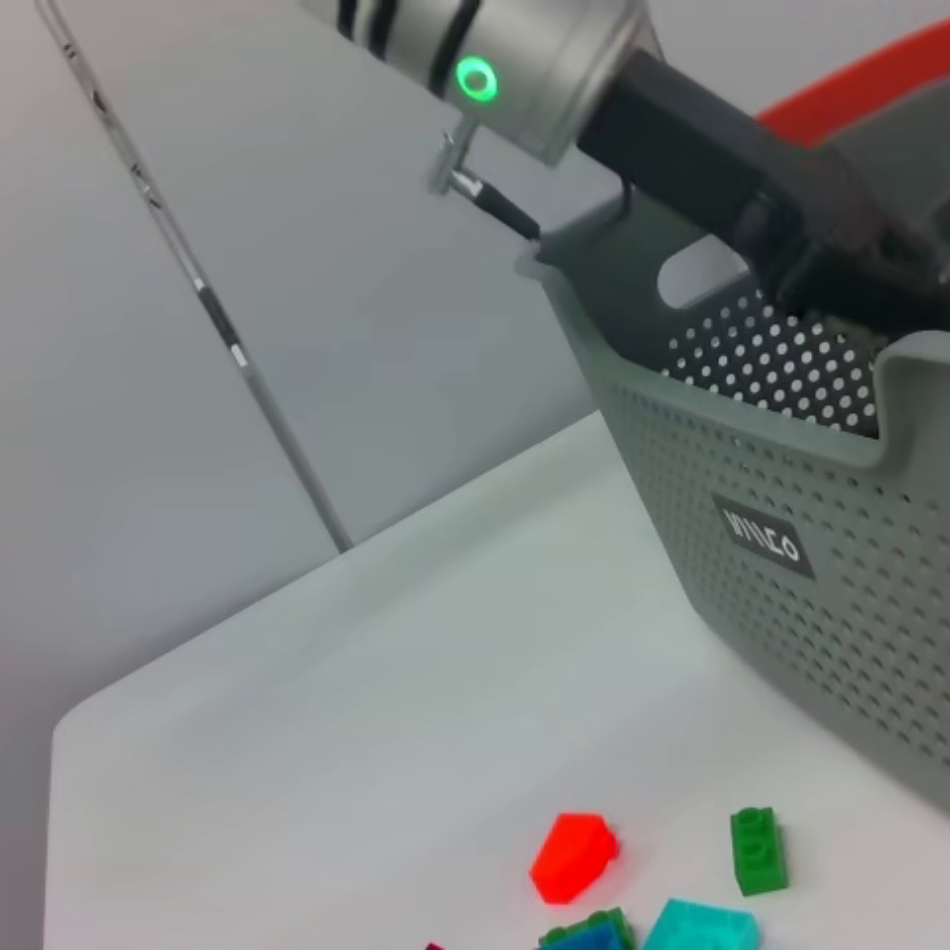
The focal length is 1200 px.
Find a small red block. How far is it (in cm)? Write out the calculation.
Position in the image: (578, 850)
Opposite edges: (537, 888), (604, 821)
Apparent size = sqrt((604 - 537)^2 + (888 - 821)^2) = 95 px
Physical size ≈ 3.6 cm
Depth = focal length * physical size / apparent size = 1200 * 3.6 / 95 = 45.5 cm
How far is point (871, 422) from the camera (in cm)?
60.5
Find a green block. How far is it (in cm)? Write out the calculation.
Position in the image: (755, 830)
Opposite edges: (734, 854), (783, 847)
Apparent size = sqrt((783 - 734)^2 + (854 - 847)^2) = 49 px
Physical size ≈ 1.7 cm
Depth = focal length * physical size / apparent size = 1200 * 1.7 / 49 = 41.6 cm
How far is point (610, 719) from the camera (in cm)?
53.9
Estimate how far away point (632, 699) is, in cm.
54.3
